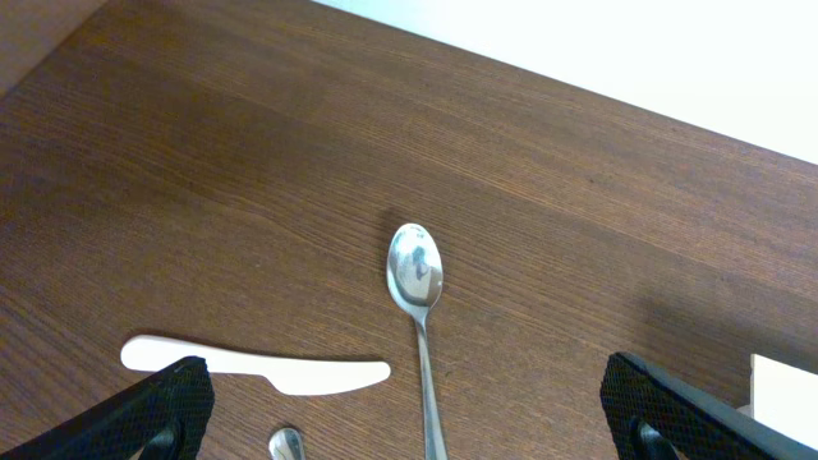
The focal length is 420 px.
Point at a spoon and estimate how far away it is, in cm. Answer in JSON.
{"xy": [413, 262], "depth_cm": 29.6}
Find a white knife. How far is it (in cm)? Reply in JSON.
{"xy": [302, 377], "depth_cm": 27.6}
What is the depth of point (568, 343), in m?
0.30
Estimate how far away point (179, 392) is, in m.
0.08
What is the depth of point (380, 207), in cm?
33.8
